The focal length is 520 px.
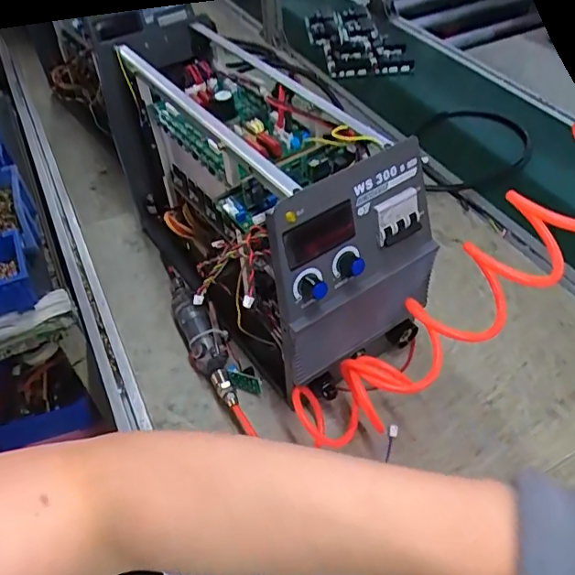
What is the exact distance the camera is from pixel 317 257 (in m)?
0.503

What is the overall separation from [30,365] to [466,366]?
826mm

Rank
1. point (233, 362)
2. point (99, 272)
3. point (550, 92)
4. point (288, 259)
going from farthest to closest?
1. point (550, 92)
2. point (99, 272)
3. point (233, 362)
4. point (288, 259)

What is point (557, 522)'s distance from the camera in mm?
210

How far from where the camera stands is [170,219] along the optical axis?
2.436 feet

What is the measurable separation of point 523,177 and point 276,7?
73.1cm

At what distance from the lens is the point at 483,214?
2.899ft

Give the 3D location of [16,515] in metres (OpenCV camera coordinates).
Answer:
(-0.112, 0.094, 0.216)

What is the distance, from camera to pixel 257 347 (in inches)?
28.96

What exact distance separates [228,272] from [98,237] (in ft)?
0.908

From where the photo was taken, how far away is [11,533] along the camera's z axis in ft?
0.702

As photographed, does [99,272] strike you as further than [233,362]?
Yes

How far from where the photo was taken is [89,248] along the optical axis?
0.892m

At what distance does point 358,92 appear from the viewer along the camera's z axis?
3.982ft

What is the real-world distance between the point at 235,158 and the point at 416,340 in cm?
34.1

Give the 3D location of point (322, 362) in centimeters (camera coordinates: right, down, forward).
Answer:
(4.0, 8.5, 59.2)

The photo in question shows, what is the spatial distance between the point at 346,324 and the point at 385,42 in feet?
3.188

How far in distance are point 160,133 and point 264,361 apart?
0.351 metres

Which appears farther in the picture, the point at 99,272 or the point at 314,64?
the point at 314,64

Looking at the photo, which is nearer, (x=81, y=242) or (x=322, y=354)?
(x=322, y=354)

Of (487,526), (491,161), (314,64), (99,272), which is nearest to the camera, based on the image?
(487,526)

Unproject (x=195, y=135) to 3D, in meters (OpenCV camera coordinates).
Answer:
(-0.112, -0.186, 0.636)

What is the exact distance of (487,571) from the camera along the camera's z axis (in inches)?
8.16
